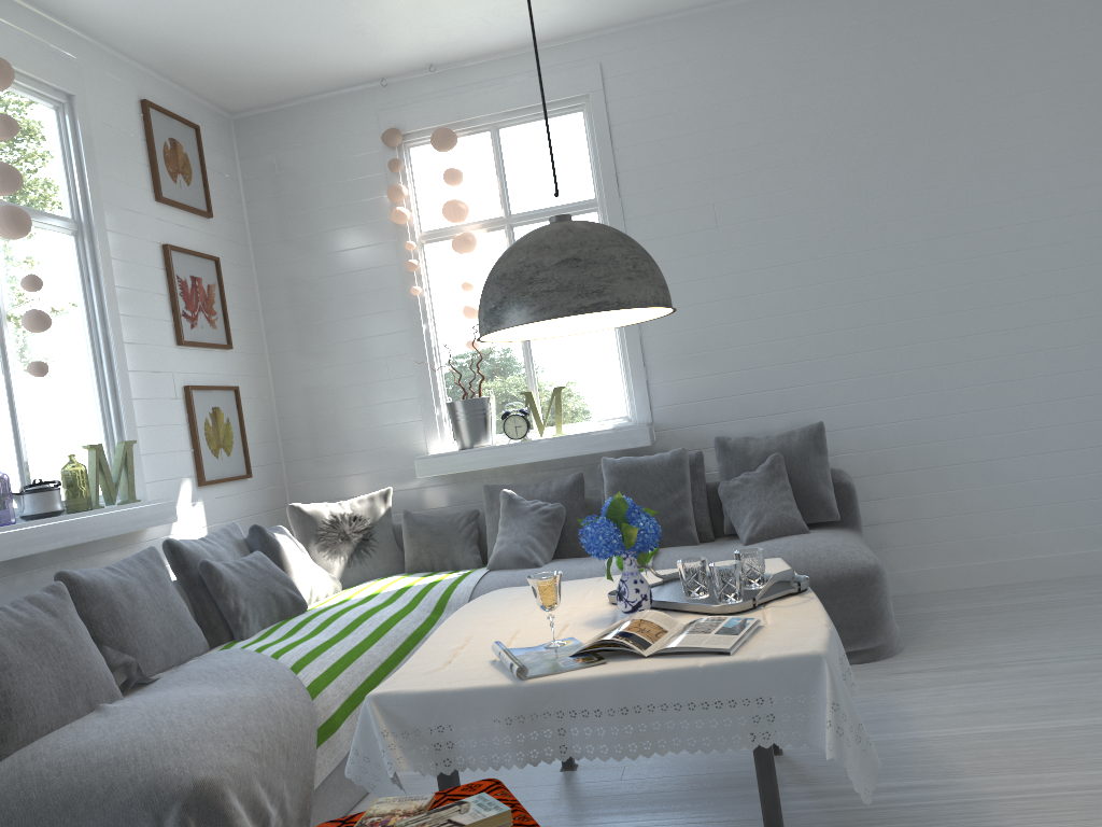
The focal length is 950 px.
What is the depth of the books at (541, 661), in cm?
244.1
